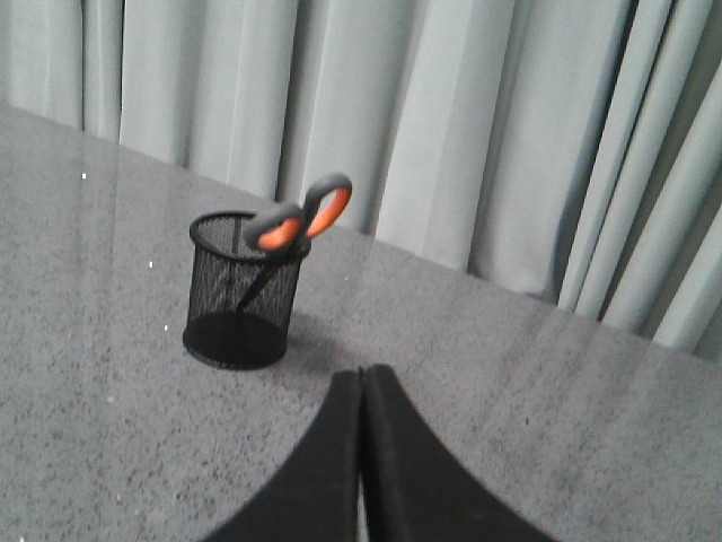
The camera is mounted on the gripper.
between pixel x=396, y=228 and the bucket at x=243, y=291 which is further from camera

Pixel x=396, y=228, it's more distant.

